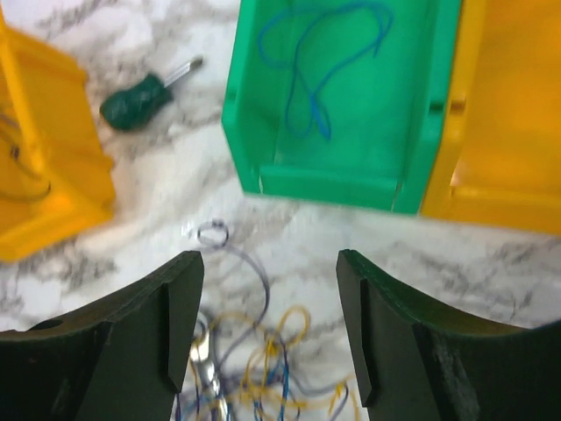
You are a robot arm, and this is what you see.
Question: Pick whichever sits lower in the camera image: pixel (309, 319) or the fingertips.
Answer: Pixel (309, 319) is lower in the camera image.

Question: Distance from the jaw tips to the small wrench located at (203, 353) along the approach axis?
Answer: 1.2 centimetres forward.

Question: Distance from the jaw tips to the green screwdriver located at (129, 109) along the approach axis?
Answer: 16.6 centimetres forward.

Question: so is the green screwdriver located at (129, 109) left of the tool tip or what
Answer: Yes.

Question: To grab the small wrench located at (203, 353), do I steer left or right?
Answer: The answer is left.

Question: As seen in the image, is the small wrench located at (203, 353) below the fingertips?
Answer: Yes.

